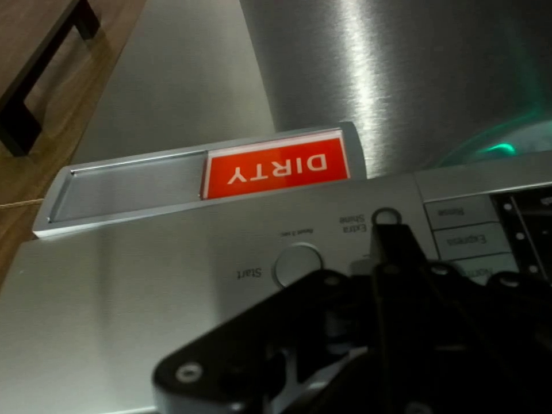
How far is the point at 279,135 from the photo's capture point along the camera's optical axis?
24.9cm

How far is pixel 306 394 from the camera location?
111mm

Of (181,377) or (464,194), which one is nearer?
(181,377)

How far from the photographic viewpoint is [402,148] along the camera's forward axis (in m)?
0.234

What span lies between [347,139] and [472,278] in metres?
0.110

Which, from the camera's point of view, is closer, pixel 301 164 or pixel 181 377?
pixel 181 377

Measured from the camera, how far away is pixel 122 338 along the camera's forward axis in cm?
17.9

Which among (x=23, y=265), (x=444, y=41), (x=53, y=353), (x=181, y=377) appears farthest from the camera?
(x=444, y=41)

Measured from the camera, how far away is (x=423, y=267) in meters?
0.128

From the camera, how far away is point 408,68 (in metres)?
0.290

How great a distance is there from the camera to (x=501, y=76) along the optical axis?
0.265m

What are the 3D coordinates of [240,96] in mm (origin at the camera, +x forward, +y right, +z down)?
(299, -25, -77)

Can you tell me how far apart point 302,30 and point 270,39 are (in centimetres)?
2.8

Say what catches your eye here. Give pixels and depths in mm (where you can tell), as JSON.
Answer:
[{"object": "round Start button", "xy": [299, 264], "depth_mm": 182}, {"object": "dark cabinet handle", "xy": [28, 77], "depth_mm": 348}, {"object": "small Extra Shine button", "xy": [387, 215]}, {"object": "red DIRTY sign", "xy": [276, 167], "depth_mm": 232}]

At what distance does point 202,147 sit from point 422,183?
12.9cm

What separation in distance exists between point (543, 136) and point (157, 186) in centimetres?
21.3

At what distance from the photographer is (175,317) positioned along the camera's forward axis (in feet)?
0.588

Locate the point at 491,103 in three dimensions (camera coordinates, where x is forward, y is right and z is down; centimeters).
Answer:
(24.8, 13.2, -6.4)
